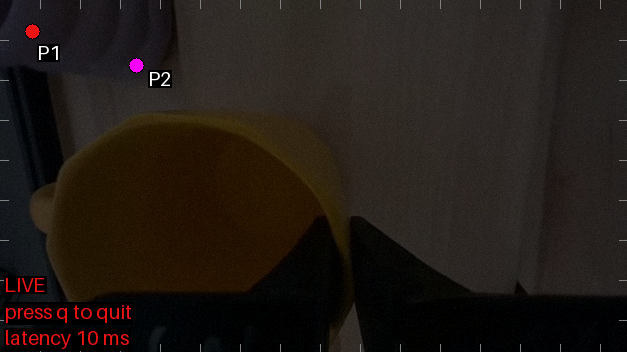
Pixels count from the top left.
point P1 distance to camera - 6 inches.
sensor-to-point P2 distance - 8 inches.
